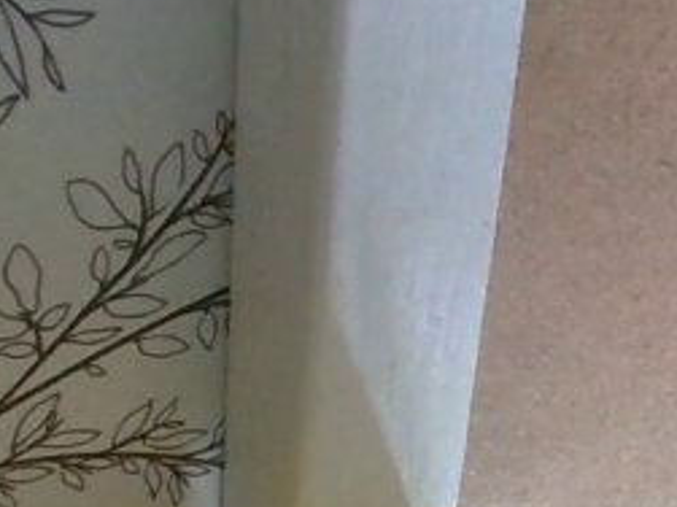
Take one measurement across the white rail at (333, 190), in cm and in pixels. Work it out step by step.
True size ≈ 2.1 cm
Edges: (237, 186), (496, 198)
Apparent size = √((496 − 237)² + (198 − 186)²) = 259 px
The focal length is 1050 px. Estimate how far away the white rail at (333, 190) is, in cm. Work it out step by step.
Distance from the camera = focal length × true size ÷ apparent size = 1050 × 2.1 ÷ 259 = 8.5 cm
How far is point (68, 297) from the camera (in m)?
0.082
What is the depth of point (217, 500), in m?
0.097
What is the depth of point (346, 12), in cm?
7.6
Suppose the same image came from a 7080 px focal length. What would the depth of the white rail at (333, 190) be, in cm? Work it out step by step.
Distance from the camera = focal length × true size ÷ apparent size = 7080 × 2.1 ÷ 259 = 57.4 cm
